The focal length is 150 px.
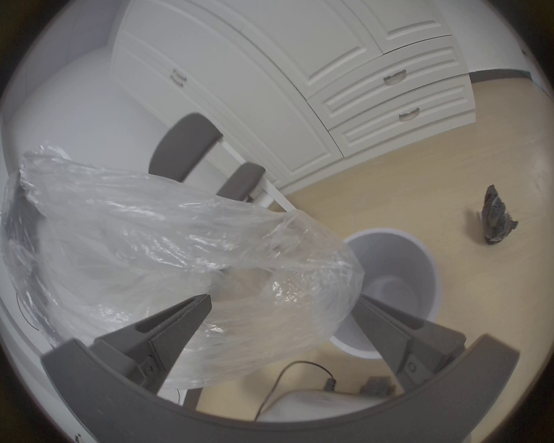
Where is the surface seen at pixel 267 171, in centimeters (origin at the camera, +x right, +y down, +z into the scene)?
(-6.4, -34.6, 99.4)

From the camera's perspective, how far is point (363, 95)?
1.522 feet

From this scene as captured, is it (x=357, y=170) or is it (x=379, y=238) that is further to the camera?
(x=357, y=170)

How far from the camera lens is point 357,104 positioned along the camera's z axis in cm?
50.6

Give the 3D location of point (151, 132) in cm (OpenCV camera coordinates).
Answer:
(-94.3, -66.8, 80.4)

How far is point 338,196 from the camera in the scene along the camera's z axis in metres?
0.751

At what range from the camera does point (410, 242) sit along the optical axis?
20.6cm

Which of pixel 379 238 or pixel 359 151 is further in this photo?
pixel 359 151

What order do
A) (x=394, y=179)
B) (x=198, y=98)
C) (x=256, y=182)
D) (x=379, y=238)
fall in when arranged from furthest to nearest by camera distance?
1. (x=198, y=98)
2. (x=394, y=179)
3. (x=256, y=182)
4. (x=379, y=238)

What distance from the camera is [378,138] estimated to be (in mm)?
598

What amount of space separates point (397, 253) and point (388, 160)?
609 mm

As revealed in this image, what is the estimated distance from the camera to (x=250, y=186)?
1.155 feet

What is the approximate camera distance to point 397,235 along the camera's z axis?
0.747 ft

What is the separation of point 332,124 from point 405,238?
25.64 inches

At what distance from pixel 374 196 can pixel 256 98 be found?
724 millimetres

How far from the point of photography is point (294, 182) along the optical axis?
40.08 inches

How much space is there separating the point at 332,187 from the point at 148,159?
133.1 centimetres

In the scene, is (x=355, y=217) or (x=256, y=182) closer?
(x=256, y=182)

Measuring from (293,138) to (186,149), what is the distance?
543 millimetres

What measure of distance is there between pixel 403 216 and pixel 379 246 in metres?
0.297

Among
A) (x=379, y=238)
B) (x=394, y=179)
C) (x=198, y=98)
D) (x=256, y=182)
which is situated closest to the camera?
(x=379, y=238)

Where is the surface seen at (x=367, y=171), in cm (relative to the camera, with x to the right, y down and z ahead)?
(47.3, -26.4, 69.0)

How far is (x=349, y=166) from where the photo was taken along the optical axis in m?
0.800
